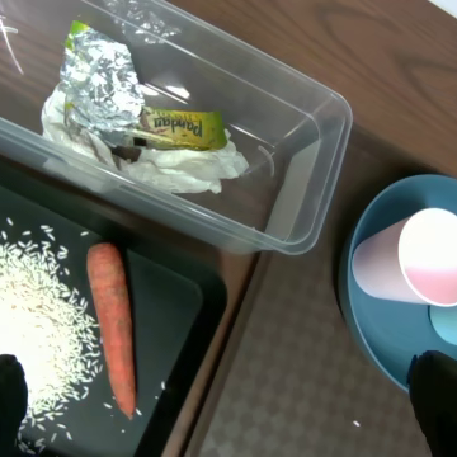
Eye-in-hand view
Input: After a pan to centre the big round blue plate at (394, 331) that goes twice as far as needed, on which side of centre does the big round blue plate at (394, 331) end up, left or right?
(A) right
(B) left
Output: B
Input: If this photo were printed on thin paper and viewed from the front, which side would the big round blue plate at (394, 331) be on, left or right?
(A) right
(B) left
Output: A
